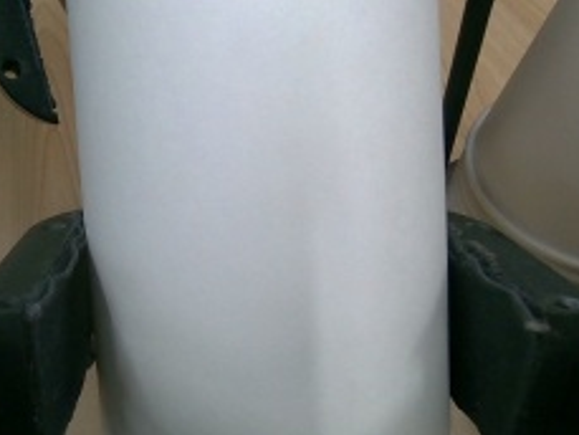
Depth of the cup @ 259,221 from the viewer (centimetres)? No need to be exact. I'd say 7 cm.
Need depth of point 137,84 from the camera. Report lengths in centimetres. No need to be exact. Roughly 7 cm from the viewpoint.
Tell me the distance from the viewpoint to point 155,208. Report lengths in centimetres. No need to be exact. The camera is 7 cm from point 155,208.
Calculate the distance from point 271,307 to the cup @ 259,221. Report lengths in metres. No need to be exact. Around 0.01 m.
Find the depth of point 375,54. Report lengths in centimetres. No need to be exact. Roughly 7 cm.
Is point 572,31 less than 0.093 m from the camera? No
